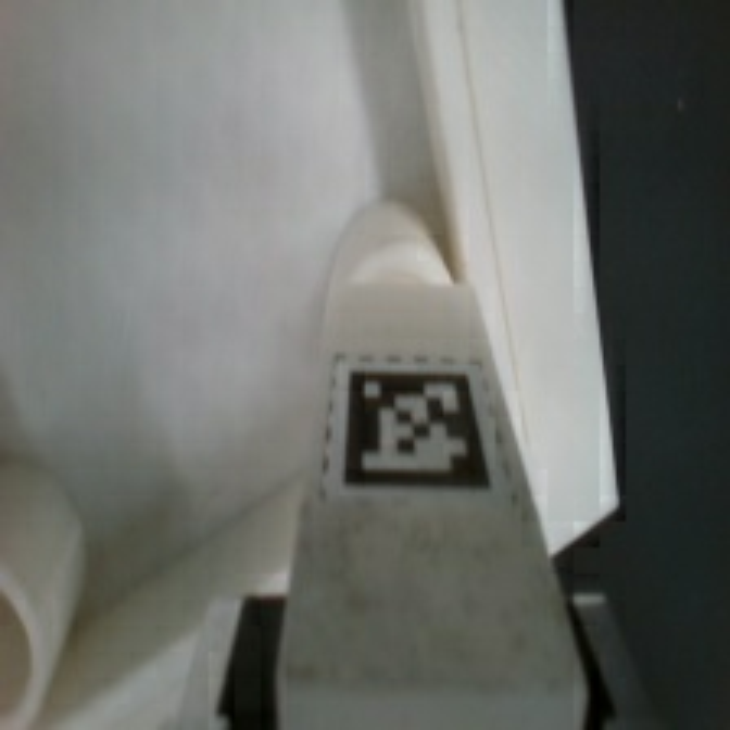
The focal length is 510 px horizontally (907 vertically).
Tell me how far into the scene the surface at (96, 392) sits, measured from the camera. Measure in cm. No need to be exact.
Its depth is about 15 centimetres.
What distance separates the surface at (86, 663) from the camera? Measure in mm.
Maybe 150 millimetres.
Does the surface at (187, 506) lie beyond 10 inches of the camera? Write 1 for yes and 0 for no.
0
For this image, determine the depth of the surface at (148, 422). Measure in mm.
150 millimetres or so.
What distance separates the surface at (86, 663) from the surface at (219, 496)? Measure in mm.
It's about 45 millimetres.
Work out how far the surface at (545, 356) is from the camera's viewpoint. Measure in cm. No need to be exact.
Around 13 centimetres.
